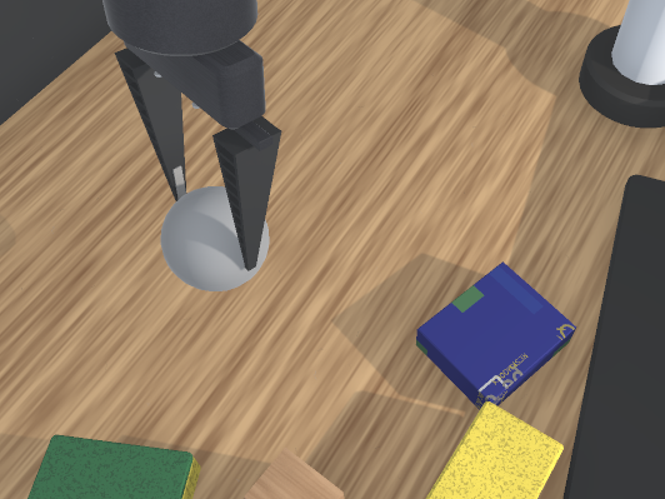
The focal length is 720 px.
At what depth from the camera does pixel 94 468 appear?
0.473 meters

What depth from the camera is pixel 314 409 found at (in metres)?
0.515

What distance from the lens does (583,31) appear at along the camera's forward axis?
2.353 ft

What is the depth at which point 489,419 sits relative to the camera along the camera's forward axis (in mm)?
463

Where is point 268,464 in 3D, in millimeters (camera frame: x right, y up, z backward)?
(-44, -147, -495)

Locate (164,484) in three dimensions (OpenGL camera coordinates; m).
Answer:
(-0.106, -0.149, -0.463)

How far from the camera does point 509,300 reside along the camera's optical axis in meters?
0.522

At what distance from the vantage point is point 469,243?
58.5cm

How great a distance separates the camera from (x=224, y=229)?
450mm

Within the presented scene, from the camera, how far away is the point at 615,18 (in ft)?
2.383

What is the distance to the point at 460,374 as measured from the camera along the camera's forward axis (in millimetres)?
496

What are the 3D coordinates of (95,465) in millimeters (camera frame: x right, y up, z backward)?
(-151, -139, -473)
